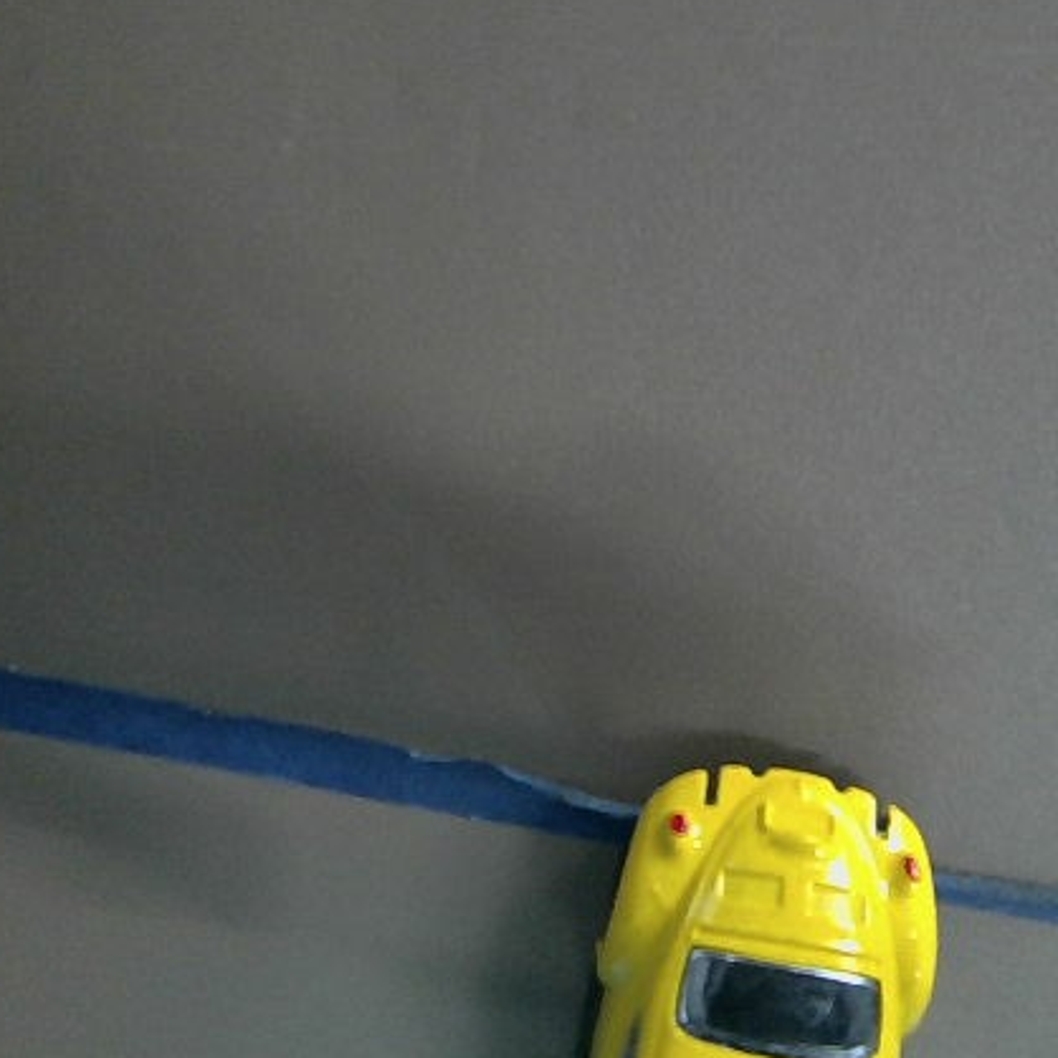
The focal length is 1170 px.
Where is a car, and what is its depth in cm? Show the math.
Pixel: (768, 955)
Edges: (598, 947), (922, 1015)
Size in pixels = √((922 - 598)² + (1015 - 947)²) = 331 px
Actual size ≈ 4.6 cm
Distance = focal length × actual size / size in pixels = 1170 × 4.6 / 331 = 16.3 cm
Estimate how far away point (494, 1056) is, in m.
0.193
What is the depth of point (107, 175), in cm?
15.6
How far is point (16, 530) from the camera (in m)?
0.170
